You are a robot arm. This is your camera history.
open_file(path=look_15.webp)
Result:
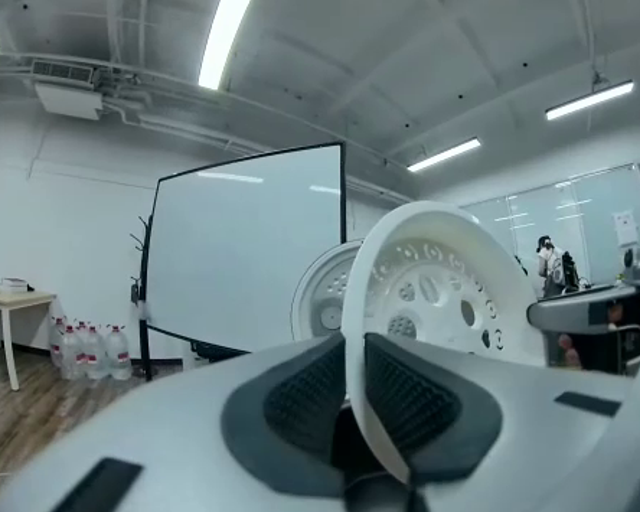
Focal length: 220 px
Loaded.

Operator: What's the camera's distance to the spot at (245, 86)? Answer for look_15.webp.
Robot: Maybe 2.49 meters.
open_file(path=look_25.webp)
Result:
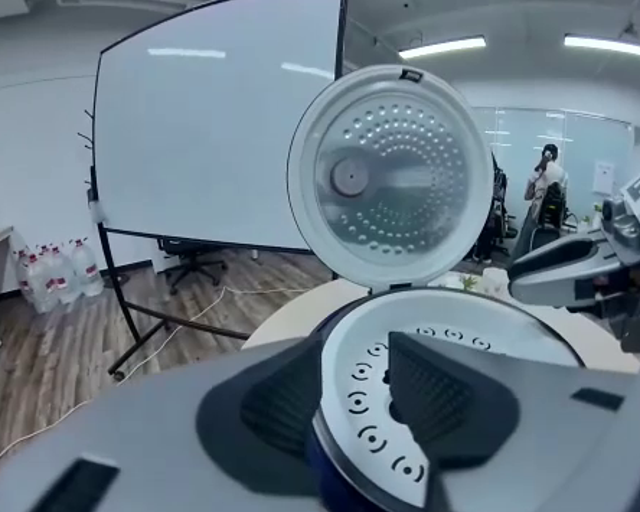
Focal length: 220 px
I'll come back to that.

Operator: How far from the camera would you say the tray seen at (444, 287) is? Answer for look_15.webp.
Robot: Estimated at 0.16 meters.
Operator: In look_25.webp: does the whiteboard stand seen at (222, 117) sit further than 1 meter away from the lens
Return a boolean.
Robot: False
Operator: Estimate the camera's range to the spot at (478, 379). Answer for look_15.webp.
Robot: Maybe 0.07 meters.
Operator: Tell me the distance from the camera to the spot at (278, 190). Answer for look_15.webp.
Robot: Estimated at 0.89 meters.
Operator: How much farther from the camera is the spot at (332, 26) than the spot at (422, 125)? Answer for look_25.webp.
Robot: Roughly 0.22 meters.
